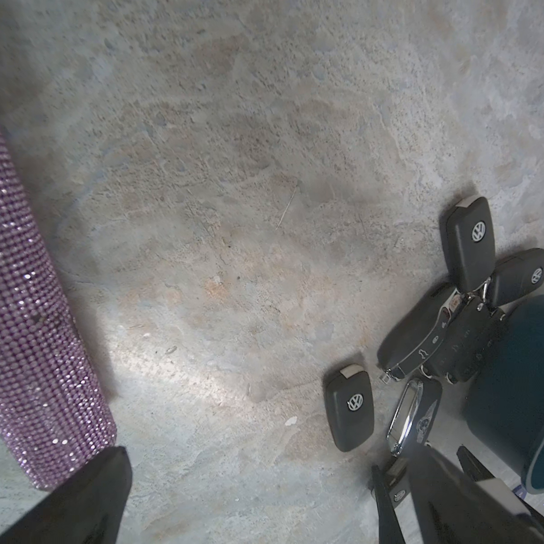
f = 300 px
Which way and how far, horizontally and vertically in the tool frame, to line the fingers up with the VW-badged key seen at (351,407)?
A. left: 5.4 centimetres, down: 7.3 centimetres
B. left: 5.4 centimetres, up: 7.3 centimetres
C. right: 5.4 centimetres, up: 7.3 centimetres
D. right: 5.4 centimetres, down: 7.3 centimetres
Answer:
D. right: 5.4 centimetres, down: 7.3 centimetres
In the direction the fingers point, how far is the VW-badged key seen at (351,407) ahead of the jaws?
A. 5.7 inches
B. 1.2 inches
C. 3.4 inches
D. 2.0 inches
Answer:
C. 3.4 inches
